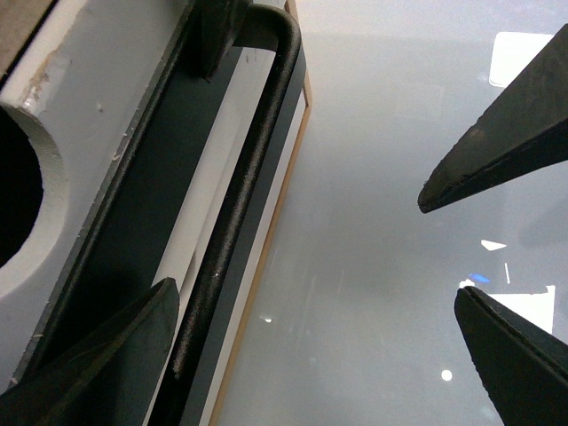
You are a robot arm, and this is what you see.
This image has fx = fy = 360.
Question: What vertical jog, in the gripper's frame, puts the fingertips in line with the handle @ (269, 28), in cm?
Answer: It's 6.5 cm up.

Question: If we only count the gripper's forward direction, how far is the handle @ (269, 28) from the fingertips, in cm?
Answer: Looks like 5.7 cm.

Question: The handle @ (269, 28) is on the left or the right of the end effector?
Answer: My answer: left.

